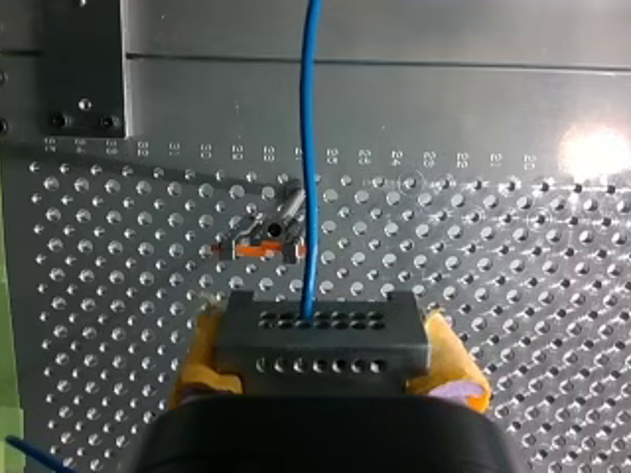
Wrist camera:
Let me know how far beyond the point at (243, 249) the point at (519, 184) sits along the viewing direction.
=> 5.7 in
What distance separates the point at (2, 302) from the camera?
=> 15.8 in
Please report the distance between the lens and the point at (490, 330).
=> 15.3 in
At what distance from the camera does the point at (101, 121) appear?
=> 14.5 in
Range to the point at (46, 123)?
=> 14.8 in
I'd like the distance from the camera to the point at (8, 170).
=> 15.1 in
